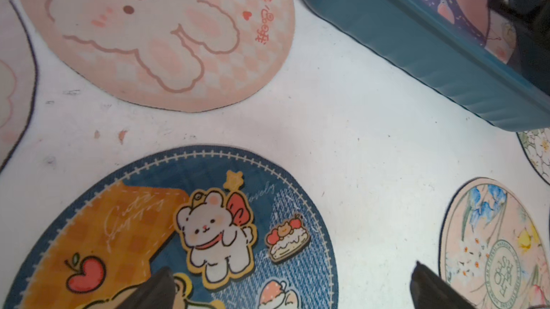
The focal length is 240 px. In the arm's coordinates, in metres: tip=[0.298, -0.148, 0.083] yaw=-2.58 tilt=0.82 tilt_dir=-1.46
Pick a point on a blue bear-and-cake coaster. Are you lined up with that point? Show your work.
Blue bear-and-cake coaster: pixel (205, 230)
Where the gripper would land if it went straight down: (244, 253)
Gap right in the image ≈ -0.026 m
Gap up in the image ≈ 0.014 m
Image right, in the arm's axes = (cos(yaw), sin(yaw)) = (cos(-2.58), sin(-2.58)) = (-0.846, -0.533)
Image up, in the arm's axes = (-sin(yaw), cos(yaw)) = (0.533, -0.846)
Move = gap right * image right + gap up * image up = -0.026 * (-0.846, -0.533) + 0.014 * (0.533, -0.846) = (0.029, 0.002) m
New position = tip + move = (0.298, -0.148) + (0.029, 0.002) = (0.327, -0.146) m
Distance to move = sqrt(0.029^2 + 0.002^2) = 0.029 m
Lined up (within 0.02 m)? 0.029 >= 0.02, so no
